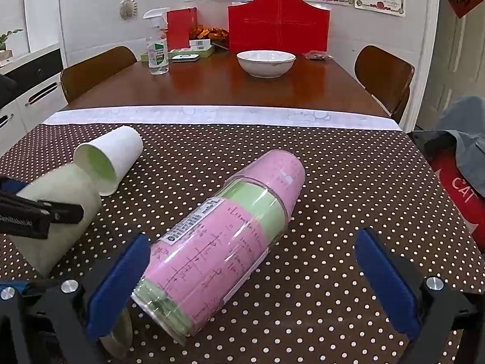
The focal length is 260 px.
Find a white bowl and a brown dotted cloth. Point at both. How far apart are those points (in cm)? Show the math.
White bowl: at (266, 63), depth ~ 63.5 cm
Brown dotted cloth: at (292, 339), depth ~ 15.8 cm
Offset across the image ~ 39.1 cm
Depth offset = 63.5 - 15.8 = 47.7 cm
Distance = sqrt(offset across the image**2 + depth offset**2) = sqrt(39.1**2 + 47.7**2) = 61.7 cm
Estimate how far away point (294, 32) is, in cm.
93.0
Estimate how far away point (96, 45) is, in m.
1.165
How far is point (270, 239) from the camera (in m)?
0.194
